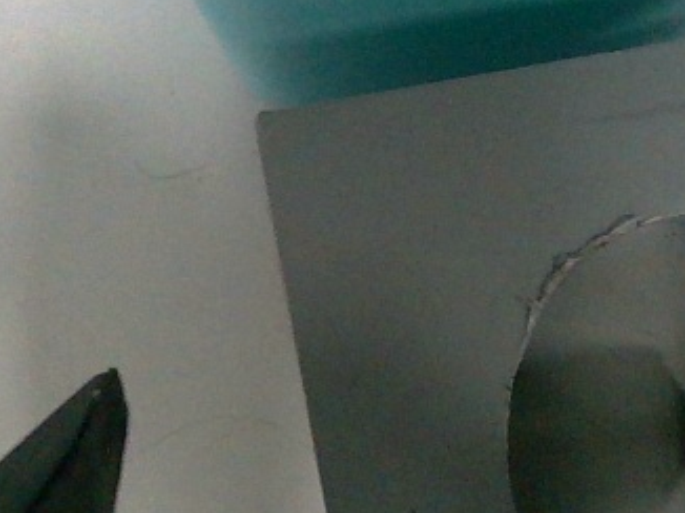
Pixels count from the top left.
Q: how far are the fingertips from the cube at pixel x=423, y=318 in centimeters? 1.5 cm.
